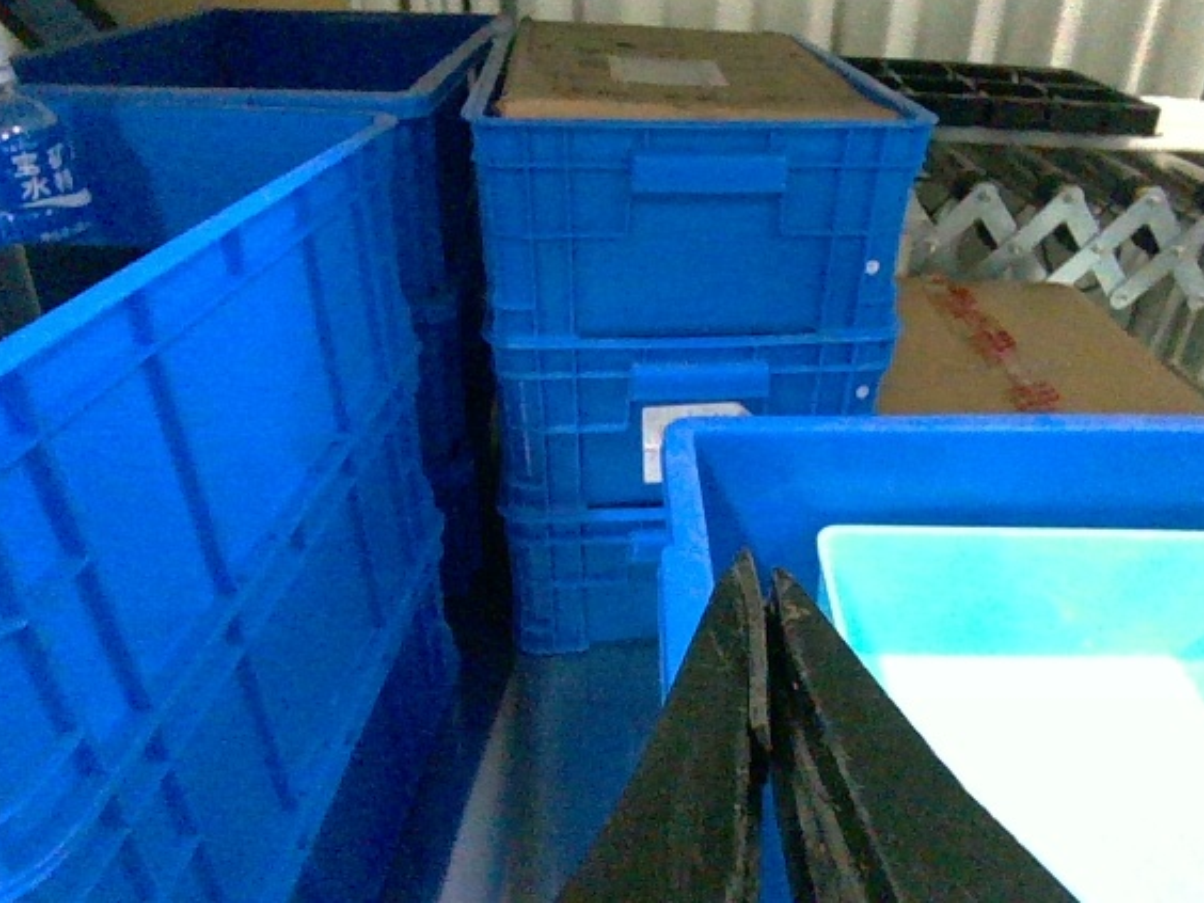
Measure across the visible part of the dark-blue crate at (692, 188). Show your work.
Physical size ≈ 29.6 cm
Edges: (481, 188), (908, 188)
Size in the image = 908 - 481 = 427 px
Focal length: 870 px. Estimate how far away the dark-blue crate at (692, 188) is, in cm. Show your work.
Distance = focal length × physical size / size in the image = 870 × 29.6 / 427 = 60.3 cm
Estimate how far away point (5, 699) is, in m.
0.258
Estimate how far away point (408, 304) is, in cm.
63.1
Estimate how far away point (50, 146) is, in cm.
50.5
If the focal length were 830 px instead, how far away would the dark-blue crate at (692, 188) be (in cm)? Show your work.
Distance = focal length × physical size / size in the image = 830 × 29.6 / 427 = 57.5 cm
